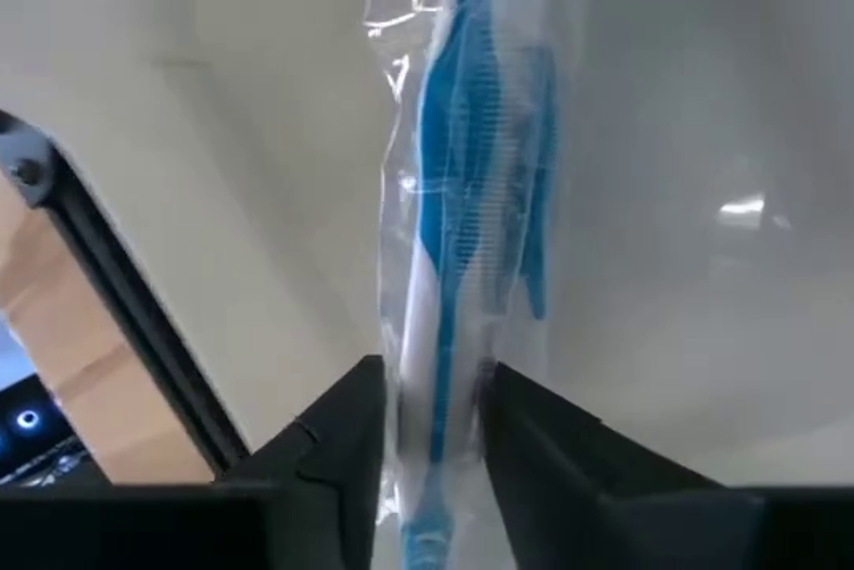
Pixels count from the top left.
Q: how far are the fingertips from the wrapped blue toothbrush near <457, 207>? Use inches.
Close to 1.6 inches.
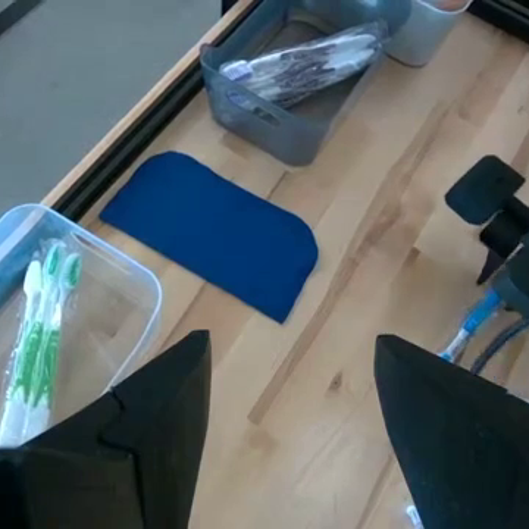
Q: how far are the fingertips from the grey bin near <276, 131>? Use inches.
Close to 14.4 inches.
